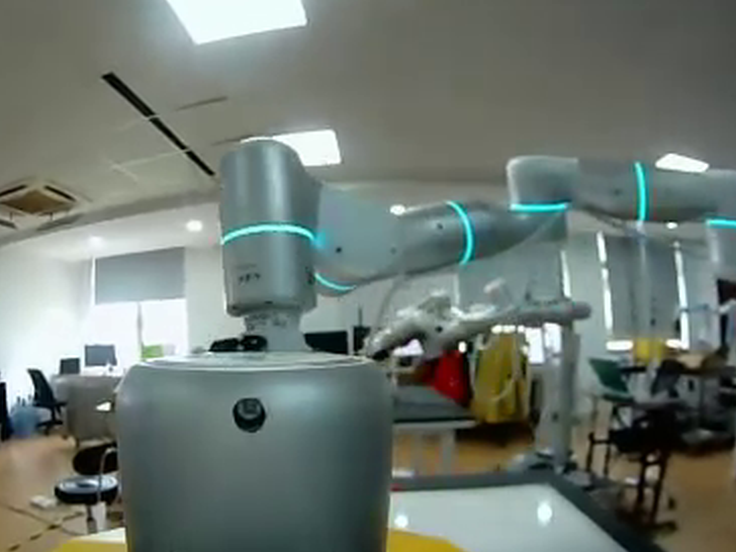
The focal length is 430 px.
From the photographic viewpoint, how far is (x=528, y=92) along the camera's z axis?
263.1 cm

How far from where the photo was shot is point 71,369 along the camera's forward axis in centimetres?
444.8

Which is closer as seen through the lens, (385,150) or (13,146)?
(13,146)

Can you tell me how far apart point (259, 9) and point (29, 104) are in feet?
5.213

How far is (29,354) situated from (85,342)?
82.2 cm

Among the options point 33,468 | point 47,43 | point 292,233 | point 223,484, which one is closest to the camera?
point 223,484

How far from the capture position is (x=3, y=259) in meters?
3.779

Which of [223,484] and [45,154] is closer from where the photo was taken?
[223,484]

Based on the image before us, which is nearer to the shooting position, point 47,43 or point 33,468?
point 47,43

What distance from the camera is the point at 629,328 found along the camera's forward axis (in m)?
4.166

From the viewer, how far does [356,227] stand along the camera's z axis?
1.694 feet

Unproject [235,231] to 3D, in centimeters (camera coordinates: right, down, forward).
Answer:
(-13.1, -4.7, 41.5)

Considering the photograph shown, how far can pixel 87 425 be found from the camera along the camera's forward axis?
135.27 inches

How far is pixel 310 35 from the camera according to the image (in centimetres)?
204.9

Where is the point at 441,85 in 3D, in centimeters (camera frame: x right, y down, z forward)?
(53.9, -125.7, 262.7)

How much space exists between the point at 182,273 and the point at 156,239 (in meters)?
0.570

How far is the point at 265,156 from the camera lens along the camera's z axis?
0.434 meters

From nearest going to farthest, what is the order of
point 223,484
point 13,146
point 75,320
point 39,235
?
point 223,484
point 13,146
point 39,235
point 75,320

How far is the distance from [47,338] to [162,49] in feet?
14.183

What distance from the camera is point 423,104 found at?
2.861 m

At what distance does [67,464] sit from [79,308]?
275.6cm

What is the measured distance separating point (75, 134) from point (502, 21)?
111.93 inches

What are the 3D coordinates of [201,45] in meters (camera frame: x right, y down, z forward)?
(-0.801, -1.291, 1.959)
